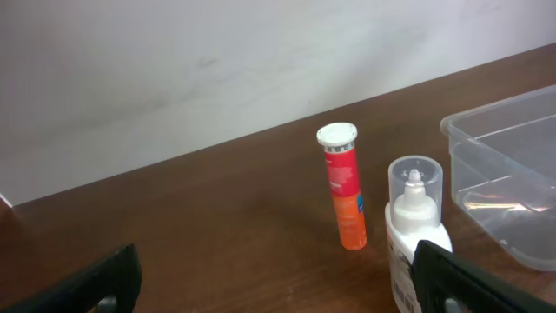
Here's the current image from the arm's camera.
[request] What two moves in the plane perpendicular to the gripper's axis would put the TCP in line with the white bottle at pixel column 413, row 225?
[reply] Right 3.4 in; down 1.8 in
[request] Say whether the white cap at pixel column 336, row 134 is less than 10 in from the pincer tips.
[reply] Yes
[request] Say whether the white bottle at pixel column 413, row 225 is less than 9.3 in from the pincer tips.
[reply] Yes
